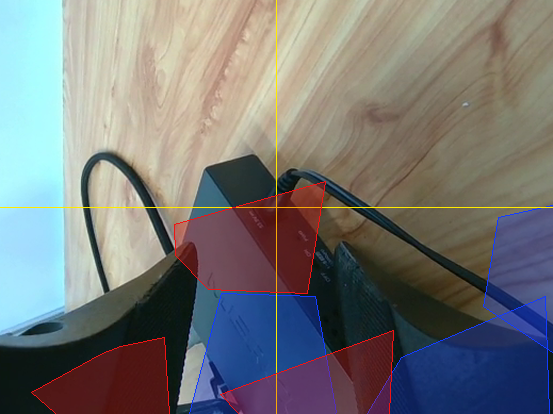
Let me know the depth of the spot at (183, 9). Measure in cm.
about 18.5 cm

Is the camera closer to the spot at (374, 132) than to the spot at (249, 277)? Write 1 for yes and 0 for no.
1

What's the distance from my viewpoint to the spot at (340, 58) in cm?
about 12.6 cm

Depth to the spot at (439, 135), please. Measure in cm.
about 10.9 cm

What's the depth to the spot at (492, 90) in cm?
about 9.5 cm

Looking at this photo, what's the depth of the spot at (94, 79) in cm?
about 31.0 cm

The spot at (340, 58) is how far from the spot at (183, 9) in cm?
about 9.7 cm

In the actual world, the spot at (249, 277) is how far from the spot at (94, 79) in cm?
about 23.5 cm

